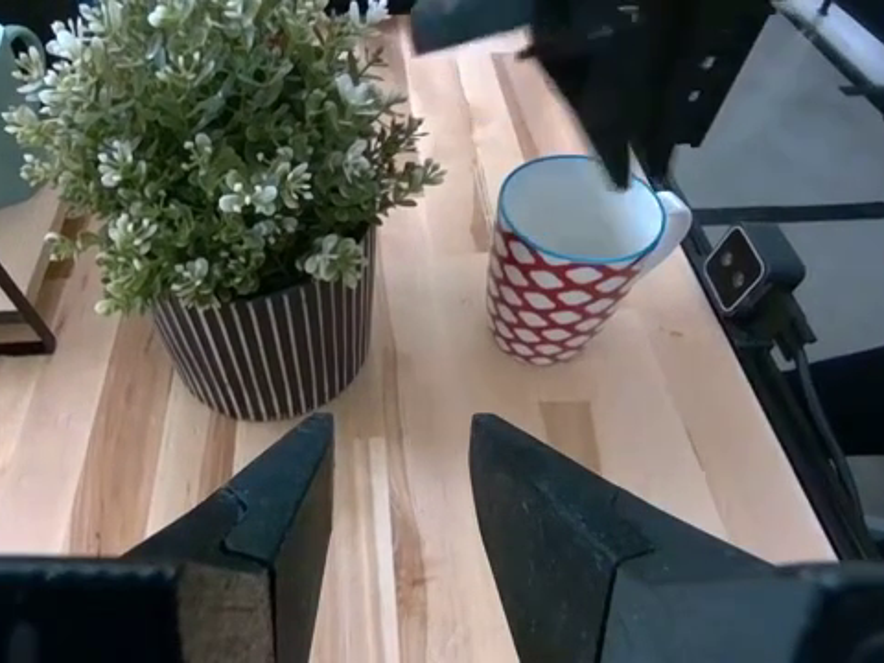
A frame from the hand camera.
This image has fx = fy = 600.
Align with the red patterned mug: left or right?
Right
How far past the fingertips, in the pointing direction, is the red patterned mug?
18.6 cm
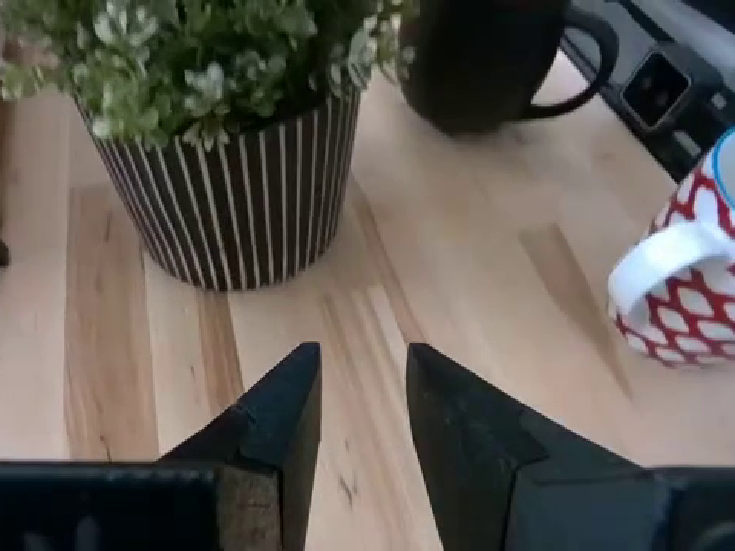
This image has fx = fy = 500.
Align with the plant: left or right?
Left
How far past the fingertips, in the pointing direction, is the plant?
6.9 cm
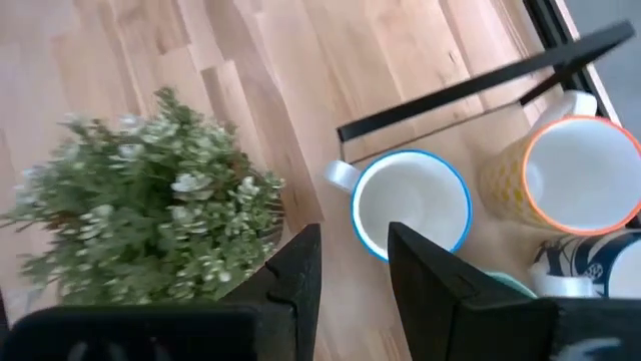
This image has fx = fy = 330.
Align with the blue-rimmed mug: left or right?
Right
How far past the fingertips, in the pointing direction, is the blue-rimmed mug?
13.1 cm
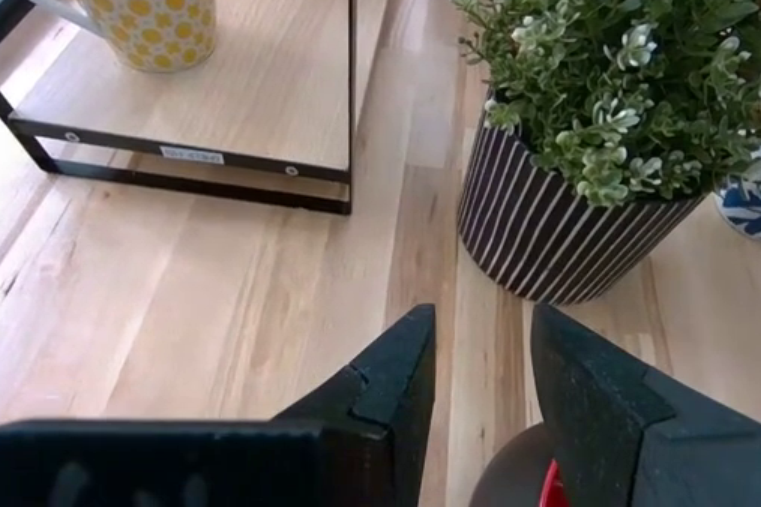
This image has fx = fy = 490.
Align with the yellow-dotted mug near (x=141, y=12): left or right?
Left
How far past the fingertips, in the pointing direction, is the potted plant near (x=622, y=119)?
9.2 cm
